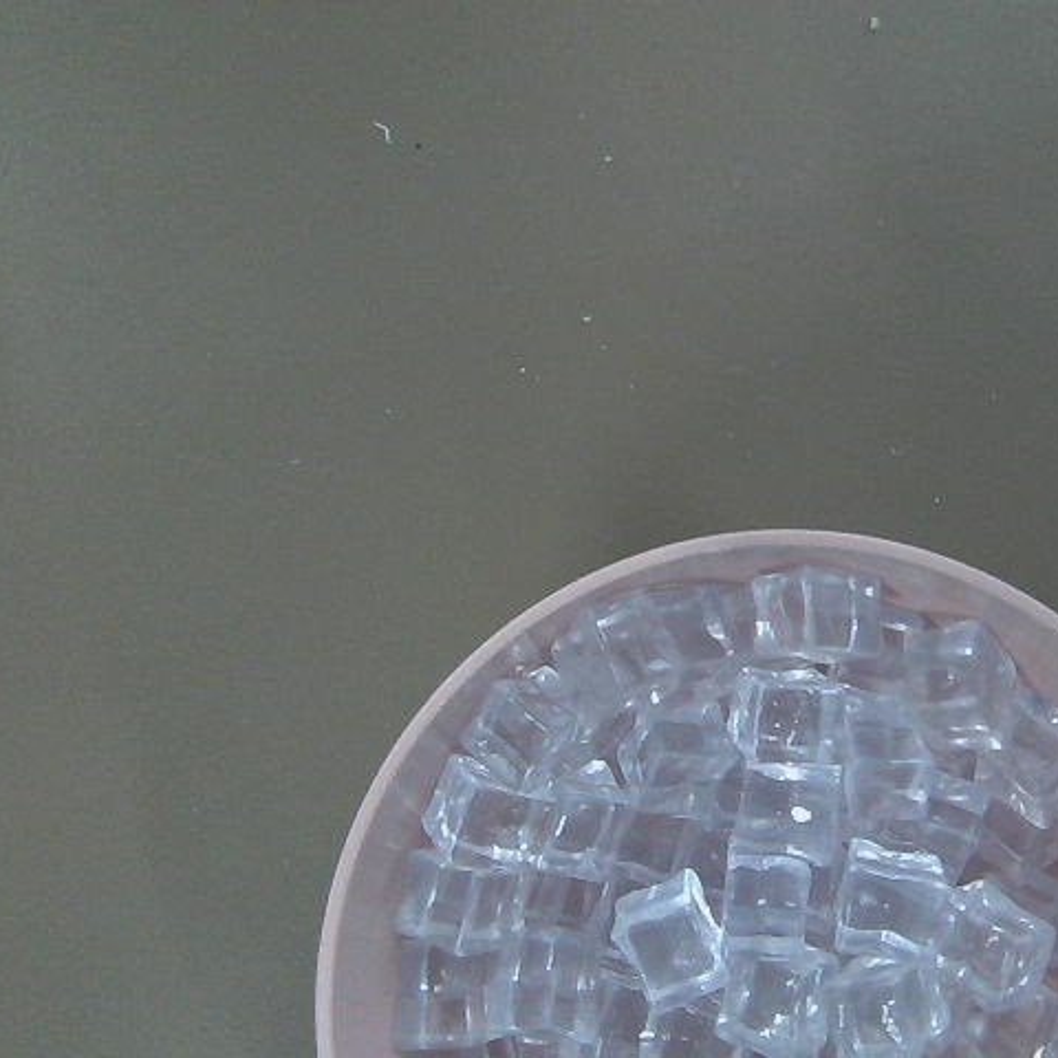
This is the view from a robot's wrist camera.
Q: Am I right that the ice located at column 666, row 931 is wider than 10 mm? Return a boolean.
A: true
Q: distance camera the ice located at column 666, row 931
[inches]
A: roughly 9.9 in
